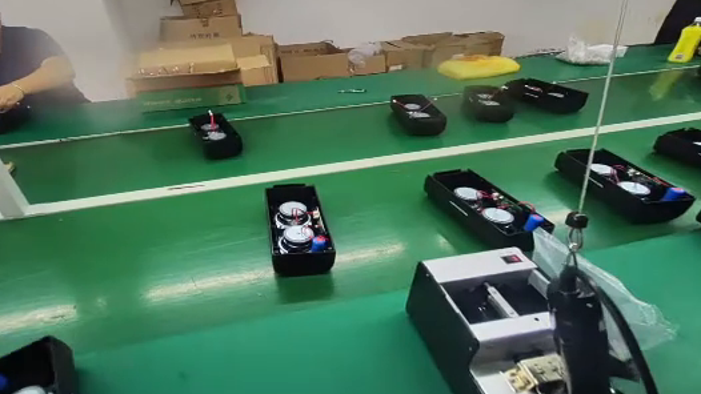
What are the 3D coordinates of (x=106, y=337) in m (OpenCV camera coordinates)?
(-0.339, 0.257, 0.581)

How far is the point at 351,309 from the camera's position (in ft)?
2.08

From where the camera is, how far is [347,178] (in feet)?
2.94

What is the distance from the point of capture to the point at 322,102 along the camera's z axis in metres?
1.31

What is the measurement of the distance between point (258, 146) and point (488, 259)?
0.73 m

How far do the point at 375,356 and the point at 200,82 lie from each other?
1.05m

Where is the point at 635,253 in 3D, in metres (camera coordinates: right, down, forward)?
(0.467, 0.115, 0.811)

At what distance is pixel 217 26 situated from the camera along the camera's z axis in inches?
96.67

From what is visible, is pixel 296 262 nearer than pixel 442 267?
No

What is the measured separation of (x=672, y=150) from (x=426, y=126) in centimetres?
54.2

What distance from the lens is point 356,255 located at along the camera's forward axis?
2.489ft

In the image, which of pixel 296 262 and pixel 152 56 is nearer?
pixel 296 262

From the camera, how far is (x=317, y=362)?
0.56 meters

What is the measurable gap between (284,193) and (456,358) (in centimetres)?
42.3

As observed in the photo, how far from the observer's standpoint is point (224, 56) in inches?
54.15

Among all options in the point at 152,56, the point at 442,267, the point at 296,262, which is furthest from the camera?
the point at 152,56

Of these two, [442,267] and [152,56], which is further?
[152,56]

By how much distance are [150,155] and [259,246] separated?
1.813ft

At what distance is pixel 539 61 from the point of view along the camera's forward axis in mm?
1831

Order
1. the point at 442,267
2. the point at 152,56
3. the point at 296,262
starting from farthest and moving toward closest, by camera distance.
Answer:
the point at 152,56 → the point at 296,262 → the point at 442,267

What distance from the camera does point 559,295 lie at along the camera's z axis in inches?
15.92

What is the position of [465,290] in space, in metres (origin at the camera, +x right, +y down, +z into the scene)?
(0.127, 0.138, 0.537)

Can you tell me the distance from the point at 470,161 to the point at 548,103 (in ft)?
1.93
